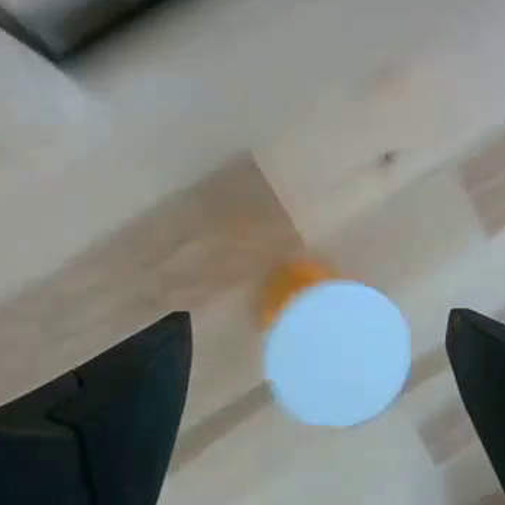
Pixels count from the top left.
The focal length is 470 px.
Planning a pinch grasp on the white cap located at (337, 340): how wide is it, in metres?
The breadth of the white cap located at (337, 340) is about 0.042 metres.
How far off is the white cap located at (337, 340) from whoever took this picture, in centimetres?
The depth of the white cap located at (337, 340) is 13.3 centimetres.
